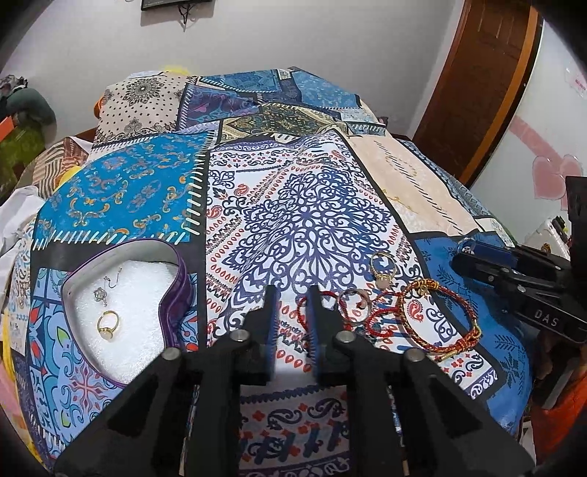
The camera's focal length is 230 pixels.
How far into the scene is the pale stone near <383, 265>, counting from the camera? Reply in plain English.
The depth is 5.6 inches.
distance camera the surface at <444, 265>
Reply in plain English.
About 5.9 inches from the camera.
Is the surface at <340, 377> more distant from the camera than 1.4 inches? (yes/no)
yes
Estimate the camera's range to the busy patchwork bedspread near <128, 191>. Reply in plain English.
It's 7.5 inches away.
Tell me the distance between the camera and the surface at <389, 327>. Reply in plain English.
That's 4.5 inches.
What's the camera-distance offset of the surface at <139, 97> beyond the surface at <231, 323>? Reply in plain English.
Roughly 9.6 inches farther from the camera.
